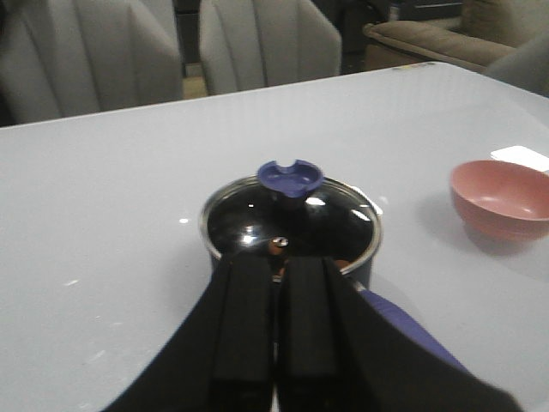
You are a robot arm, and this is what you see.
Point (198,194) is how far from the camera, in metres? ~0.593 m
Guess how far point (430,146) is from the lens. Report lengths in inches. ~28.1 in
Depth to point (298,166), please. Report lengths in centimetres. ~39.8 cm
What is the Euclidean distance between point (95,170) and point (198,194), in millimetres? ~184 mm
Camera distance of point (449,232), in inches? ~20.3 in
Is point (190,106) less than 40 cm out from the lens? no
